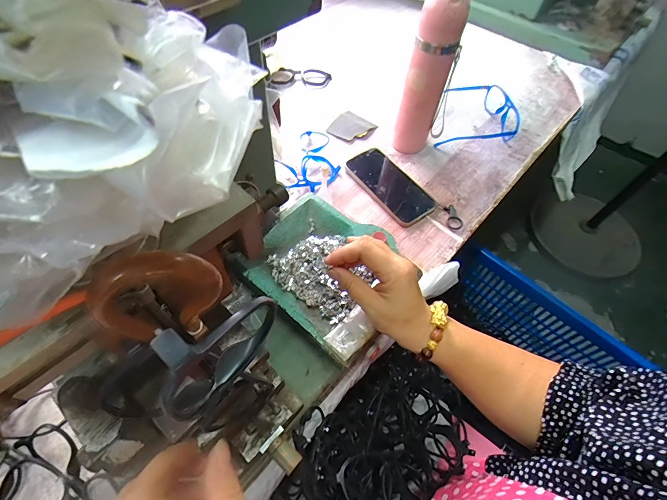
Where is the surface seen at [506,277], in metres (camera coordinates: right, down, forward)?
(0.469, 0.074, 0.925)

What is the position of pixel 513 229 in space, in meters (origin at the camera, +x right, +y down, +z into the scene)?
(0.783, -0.089, 1.486)

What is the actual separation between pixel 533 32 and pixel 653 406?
0.92 metres

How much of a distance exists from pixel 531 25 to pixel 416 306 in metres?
0.89

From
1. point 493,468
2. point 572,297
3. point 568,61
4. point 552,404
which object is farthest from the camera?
point 572,297

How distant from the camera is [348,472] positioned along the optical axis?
13.86 inches

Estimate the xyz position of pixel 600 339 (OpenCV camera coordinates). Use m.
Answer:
(0.642, 0.215, 0.820)

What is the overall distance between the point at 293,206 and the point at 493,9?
0.89 metres

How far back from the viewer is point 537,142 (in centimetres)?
66.5

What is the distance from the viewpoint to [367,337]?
1.185 feet

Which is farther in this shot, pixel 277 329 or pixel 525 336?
pixel 525 336

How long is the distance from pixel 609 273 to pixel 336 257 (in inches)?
61.40

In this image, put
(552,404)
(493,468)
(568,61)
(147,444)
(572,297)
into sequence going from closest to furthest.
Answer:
1. (147,444)
2. (552,404)
3. (493,468)
4. (568,61)
5. (572,297)

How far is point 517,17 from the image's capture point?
0.88m

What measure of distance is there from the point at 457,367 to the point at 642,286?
1566 millimetres

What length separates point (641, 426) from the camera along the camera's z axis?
0.27 metres

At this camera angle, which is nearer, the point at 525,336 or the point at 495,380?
the point at 495,380

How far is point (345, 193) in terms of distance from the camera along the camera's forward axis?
0.57 m

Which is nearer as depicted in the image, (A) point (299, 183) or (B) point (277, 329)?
(B) point (277, 329)

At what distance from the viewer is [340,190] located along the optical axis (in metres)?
0.57

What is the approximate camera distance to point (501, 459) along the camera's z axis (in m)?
0.35

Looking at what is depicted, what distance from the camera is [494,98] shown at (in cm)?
70.0

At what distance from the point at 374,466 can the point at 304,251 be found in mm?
249
